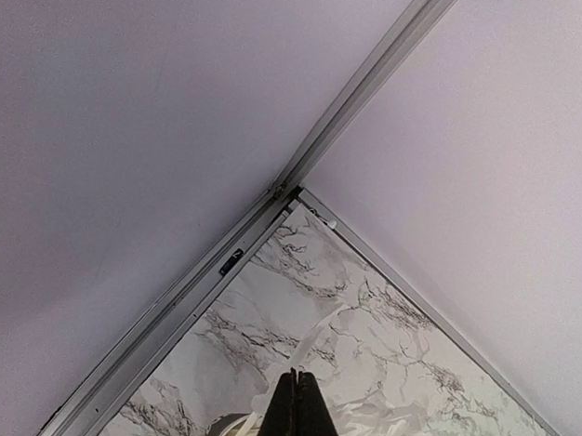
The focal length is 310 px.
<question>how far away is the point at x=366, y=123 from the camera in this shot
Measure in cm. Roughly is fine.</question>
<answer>38 cm</answer>
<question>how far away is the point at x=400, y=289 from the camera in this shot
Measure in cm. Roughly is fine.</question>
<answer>48 cm</answer>
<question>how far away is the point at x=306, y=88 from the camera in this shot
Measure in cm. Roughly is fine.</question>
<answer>23 cm</answer>
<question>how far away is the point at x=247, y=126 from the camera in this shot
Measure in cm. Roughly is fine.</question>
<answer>19 cm</answer>
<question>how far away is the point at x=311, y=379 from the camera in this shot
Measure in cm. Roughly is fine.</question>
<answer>8 cm</answer>
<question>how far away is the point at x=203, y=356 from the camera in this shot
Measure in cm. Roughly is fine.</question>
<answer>31 cm</answer>
